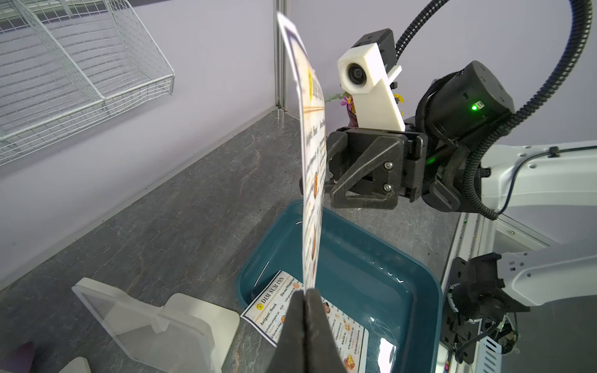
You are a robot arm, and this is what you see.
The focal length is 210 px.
| the empty white menu holder at (145, 322) → the surface at (89, 166) length (cm) | 41.0 |
| the empty white menu holder at (145, 322) distance to camera (cm) | 24.8 |
| the surface at (173, 312) depth estimate (cm) | 23.1 |
| the surface at (513, 276) observed depth (cm) | 31.0 |
| farther of the surface at (89, 166) and the surface at (65, 81) | surface at (89, 166) |
| depth reading for the surface at (193, 12) (cm) | 50.0 |
| depth at the surface at (199, 192) (cm) | 58.2 |
| the surface at (147, 275) depth from viewpoint (cm) | 44.6 |
